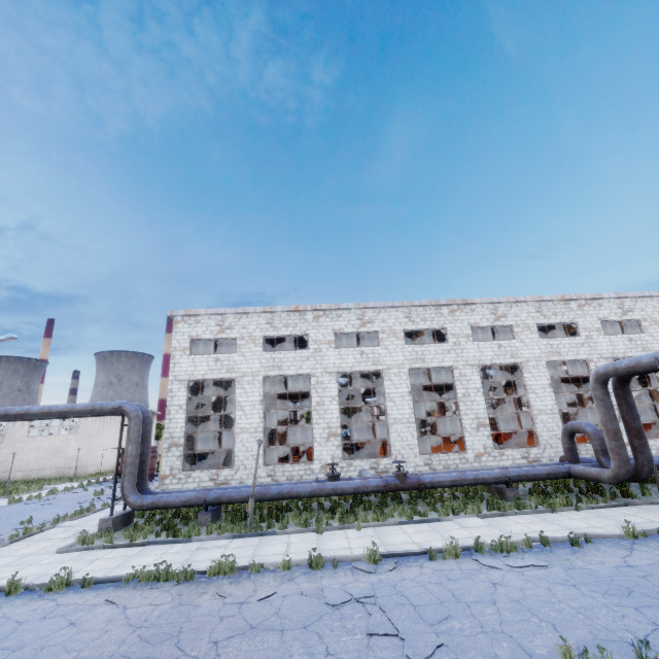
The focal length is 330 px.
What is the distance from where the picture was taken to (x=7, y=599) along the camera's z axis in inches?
318

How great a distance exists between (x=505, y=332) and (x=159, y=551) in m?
31.1

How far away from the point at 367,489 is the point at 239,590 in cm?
775

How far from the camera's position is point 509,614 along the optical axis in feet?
20.2

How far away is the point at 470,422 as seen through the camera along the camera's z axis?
781 inches

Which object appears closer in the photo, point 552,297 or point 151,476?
point 552,297

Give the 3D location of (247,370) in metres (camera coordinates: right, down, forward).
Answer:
(-5.01, 2.49, 20.17)

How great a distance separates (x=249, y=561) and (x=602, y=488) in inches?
629

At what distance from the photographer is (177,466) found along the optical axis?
60.3 ft

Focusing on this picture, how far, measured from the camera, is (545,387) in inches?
815

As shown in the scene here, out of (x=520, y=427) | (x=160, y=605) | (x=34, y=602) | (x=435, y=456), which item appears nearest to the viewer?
(x=160, y=605)

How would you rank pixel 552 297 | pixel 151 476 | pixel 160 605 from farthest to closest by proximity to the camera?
pixel 151 476 → pixel 552 297 → pixel 160 605

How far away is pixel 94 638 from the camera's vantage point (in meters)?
6.20

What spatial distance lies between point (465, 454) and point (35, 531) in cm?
2126

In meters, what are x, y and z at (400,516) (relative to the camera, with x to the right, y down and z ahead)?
(2.81, 7.46, 13.15)

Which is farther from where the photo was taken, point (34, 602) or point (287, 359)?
point (287, 359)

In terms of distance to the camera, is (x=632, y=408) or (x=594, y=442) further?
(x=594, y=442)

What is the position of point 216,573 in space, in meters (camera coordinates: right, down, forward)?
(-2.95, 6.37, 8.62)

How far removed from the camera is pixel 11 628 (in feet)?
22.1

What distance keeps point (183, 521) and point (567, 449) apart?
60.3 ft

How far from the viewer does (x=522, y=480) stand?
48.8 feet

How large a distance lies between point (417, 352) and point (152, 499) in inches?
627

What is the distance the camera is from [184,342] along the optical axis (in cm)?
2050
